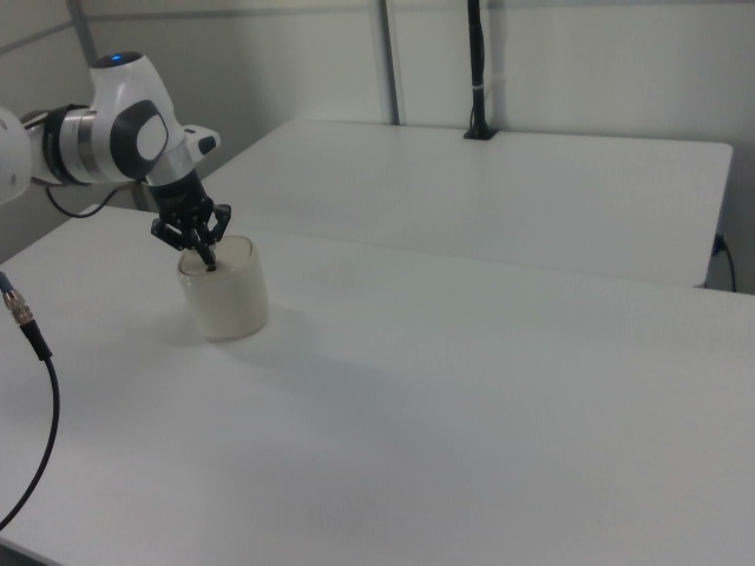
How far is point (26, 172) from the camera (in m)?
0.718
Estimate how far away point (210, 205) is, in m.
1.105
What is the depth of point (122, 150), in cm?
89.1
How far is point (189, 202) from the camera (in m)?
1.068
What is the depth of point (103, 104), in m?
0.905
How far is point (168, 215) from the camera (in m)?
1.104
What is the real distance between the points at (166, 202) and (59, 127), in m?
0.195
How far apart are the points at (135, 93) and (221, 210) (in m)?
0.242
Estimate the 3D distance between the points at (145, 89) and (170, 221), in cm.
23.3
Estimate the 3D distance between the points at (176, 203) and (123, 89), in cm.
19.6
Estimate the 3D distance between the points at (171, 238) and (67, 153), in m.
0.258
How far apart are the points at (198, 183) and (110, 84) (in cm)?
20.8
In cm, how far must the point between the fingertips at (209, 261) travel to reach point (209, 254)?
2.6
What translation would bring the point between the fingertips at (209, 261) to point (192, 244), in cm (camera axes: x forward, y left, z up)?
-4.1, 1.7, 2.5
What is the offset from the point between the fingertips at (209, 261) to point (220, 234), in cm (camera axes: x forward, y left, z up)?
-4.9, -2.8, 4.2
